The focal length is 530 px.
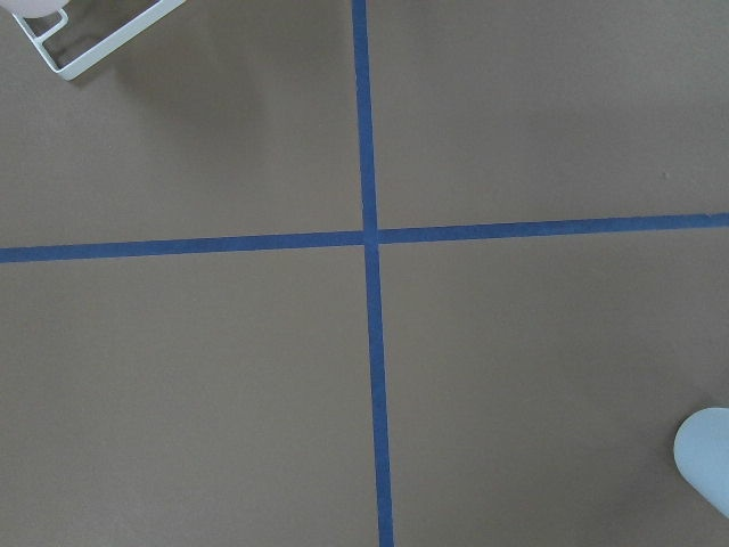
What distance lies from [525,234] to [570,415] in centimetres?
12.8

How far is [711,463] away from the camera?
0.323 metres

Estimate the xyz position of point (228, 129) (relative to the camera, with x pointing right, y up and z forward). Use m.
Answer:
(-0.094, 0.101, 0.365)

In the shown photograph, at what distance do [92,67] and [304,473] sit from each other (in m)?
0.315

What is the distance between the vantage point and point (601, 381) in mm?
363

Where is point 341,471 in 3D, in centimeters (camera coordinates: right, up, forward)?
(-1.6, -13.3, 36.2)

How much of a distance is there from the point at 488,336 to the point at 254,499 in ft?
0.638

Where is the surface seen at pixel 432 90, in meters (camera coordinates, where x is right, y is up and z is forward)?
(0.046, 0.128, 0.366)

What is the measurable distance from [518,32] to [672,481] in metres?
0.328

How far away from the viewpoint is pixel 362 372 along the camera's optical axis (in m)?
0.363

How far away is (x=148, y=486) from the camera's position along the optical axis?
361mm

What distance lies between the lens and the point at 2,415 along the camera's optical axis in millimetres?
361

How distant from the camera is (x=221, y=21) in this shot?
0.366m

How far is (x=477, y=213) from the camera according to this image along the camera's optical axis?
14.37 inches

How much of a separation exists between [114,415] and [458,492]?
0.241 meters

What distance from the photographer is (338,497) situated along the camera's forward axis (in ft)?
1.186

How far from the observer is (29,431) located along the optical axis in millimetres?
361

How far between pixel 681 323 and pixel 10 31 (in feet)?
1.661
